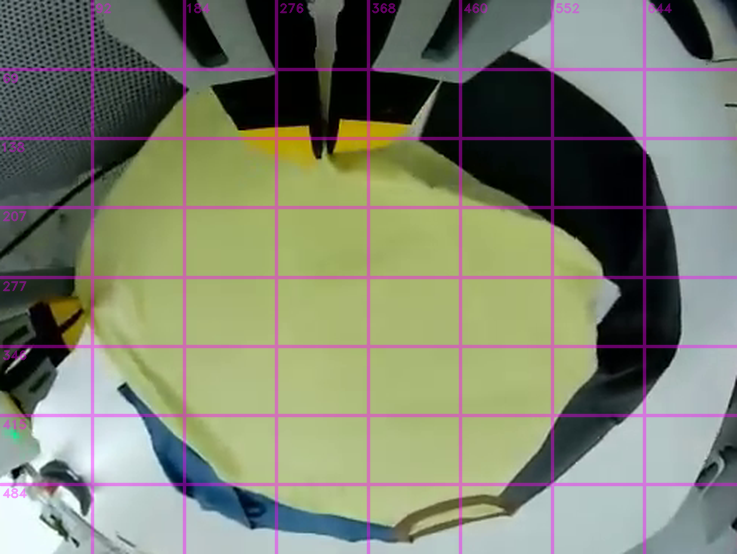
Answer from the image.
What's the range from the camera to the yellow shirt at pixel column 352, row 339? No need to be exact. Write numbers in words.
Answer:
Seven inches
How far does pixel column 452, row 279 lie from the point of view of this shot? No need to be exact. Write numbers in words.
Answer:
Six inches
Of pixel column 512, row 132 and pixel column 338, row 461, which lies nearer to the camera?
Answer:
Pixel column 512, row 132
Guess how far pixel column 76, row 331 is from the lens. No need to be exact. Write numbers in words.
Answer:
Seven inches
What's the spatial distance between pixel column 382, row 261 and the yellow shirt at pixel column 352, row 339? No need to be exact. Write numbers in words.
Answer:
Two inches
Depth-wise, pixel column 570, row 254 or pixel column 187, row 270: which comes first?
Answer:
Pixel column 570, row 254
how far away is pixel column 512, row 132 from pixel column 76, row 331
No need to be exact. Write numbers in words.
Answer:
Thirteen inches
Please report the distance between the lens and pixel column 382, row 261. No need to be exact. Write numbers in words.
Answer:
Six inches
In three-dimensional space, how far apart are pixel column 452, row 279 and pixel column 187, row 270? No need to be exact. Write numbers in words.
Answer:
Six inches
